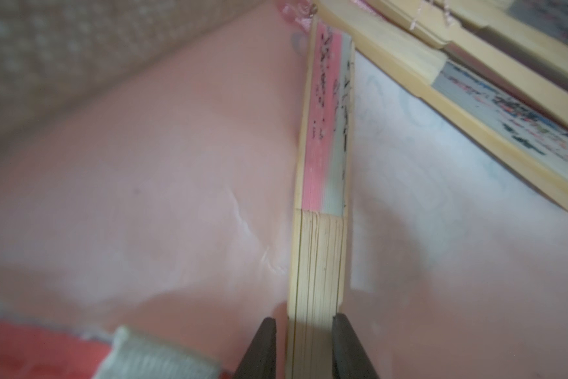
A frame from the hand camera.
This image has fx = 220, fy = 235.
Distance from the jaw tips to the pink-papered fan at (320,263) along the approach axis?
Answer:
15 millimetres.
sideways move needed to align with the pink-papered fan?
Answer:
Right by 14 millimetres.
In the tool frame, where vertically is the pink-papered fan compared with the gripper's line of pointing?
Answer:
Up by 19 millimetres.
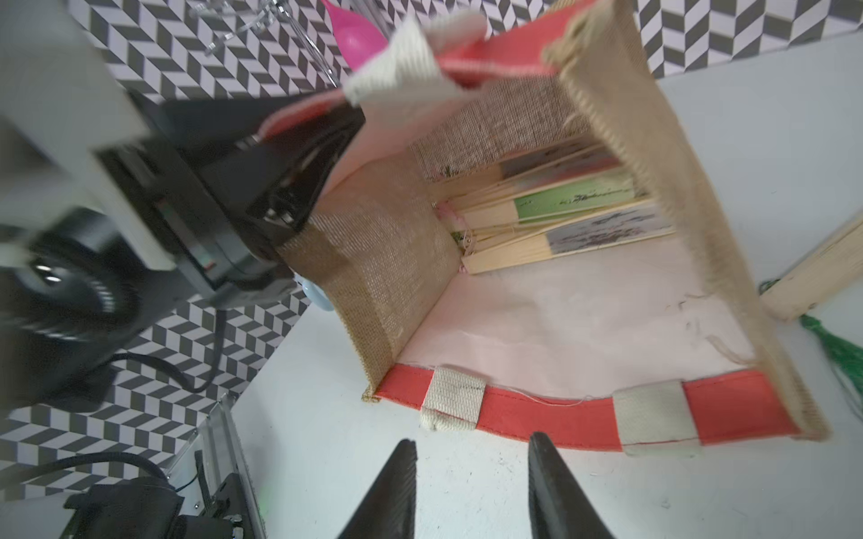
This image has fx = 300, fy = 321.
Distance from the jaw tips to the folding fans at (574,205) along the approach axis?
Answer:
190 millimetres.
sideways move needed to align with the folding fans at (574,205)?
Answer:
Right by 107 millimetres.
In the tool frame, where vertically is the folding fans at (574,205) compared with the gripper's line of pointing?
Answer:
Up by 23 millimetres.
